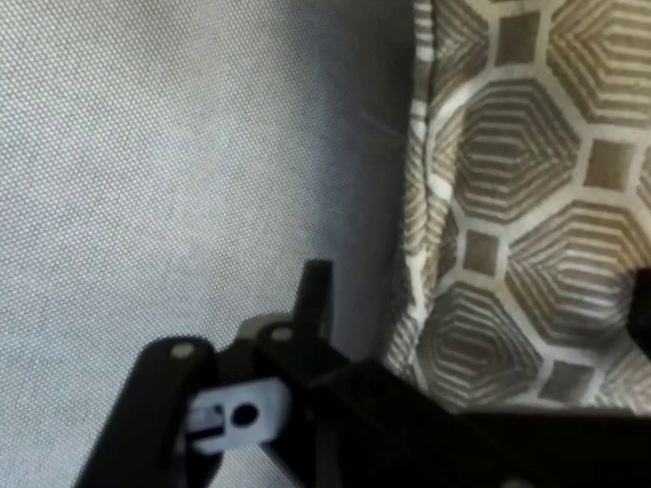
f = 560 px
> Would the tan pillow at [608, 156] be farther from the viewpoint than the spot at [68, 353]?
no
